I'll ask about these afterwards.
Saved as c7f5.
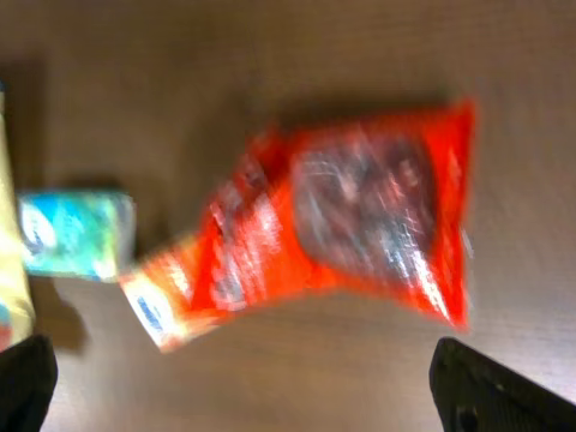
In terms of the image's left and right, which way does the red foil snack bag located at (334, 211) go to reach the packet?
Left.
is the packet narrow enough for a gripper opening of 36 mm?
No.
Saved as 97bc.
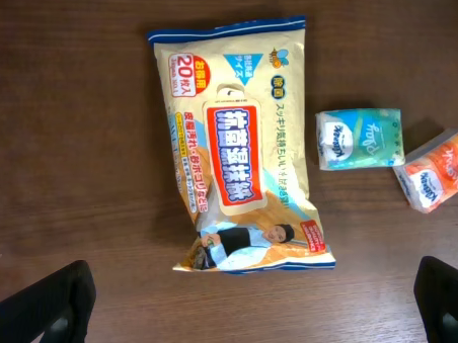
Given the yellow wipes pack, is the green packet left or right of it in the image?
Right.
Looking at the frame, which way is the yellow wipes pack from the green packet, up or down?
Up.
